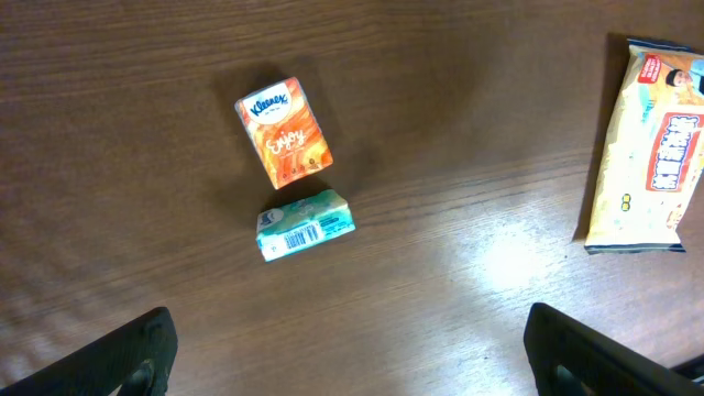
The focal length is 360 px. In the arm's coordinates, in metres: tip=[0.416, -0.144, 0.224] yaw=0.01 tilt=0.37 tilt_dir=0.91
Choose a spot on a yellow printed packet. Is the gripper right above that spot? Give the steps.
Yellow printed packet: at (653, 153)
Spot straight below the gripper: (289, 193)
Gap right in the image: about 0.384 m
Gap up in the image: about 0.037 m
Image right, in the arm's axes = (cos(yaw), sin(yaw)) = (cos(0.01), sin(0.01)) = (1.000, 0.010)
Image up, in the arm's axes = (-sin(yaw), cos(yaw)) = (-0.010, 1.000)
Move = gap right * image right + gap up * image up = 0.384 * (1.000, 0.010) + 0.037 * (-0.010, 1.000) = (0.384, 0.041) m
New position = tip + move = (0.416, -0.144) + (0.384, 0.041) = (0.800, -0.103) m
Distance to move = sqrt(0.384^2 + 0.041^2) = 0.386 m
Lined up (within 0.02 m)? 0.386 >= 0.02, so no
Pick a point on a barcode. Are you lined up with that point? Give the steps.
Barcode: at (301, 237)
Spot straight below the gripper: (289, 193)
Gap right in the image: about 0.005 m
Gap up in the image: about -0.026 m
Image right, in the arm's axes = (cos(yaw), sin(yaw)) = (cos(0.01), sin(0.01)) = (1.000, 0.010)
Image up, in the arm's axes = (-sin(yaw), cos(yaw)) = (-0.010, 1.000)
Move = gap right * image right + gap up * image up = 0.005 * (1.000, 0.010) + (-0.026) * (-0.010, 1.000) = (0.005, -0.026) m
New position = tip + move = (0.416, -0.144) + (0.005, -0.026) = (0.421, -0.170) m
Distance to move = sqrt(0.005^2 + (-0.026)^2) = 0.026 m
Lined up (within 0.02 m)? 0.026 >= 0.02, so no
